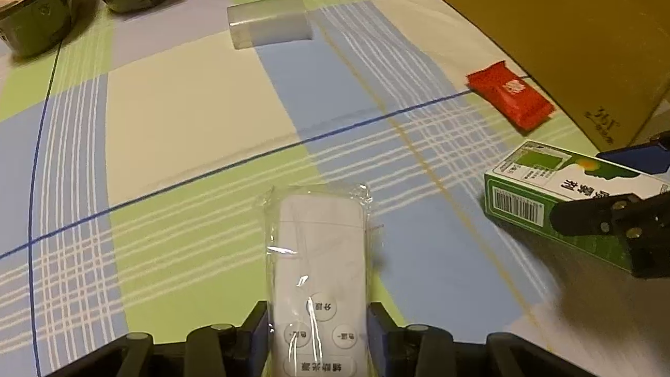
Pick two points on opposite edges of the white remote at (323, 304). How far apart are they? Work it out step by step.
Real span ≈ 3.8 cm
Endpoints: (272, 304), (366, 304)
Apparent span = 366 − 272 = 94 px
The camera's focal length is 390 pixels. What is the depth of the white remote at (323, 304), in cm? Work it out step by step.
Depth = focal length × real span / apparent span = 390 × 3.8 / 94 = 15.8 cm
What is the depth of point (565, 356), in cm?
19.0
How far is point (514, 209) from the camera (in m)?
0.210
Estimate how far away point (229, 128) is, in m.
0.271
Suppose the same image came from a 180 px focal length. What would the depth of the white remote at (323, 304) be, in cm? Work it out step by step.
Depth = focal length × real span / apparent span = 180 × 3.8 / 94 = 7.3 cm
